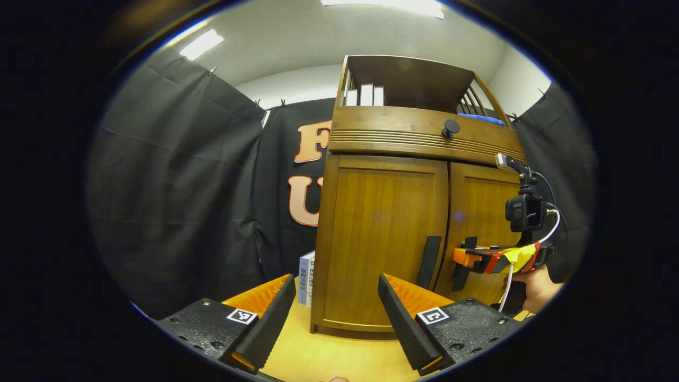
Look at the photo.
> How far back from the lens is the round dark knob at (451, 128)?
28.2 centimeters.
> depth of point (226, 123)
81.2 centimeters.
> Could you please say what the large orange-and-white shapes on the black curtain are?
Letters
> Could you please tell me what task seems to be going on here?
Probably opening the wooden furniture's doors
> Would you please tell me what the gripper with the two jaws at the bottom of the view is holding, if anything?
Nothing; its jaws are open and empty
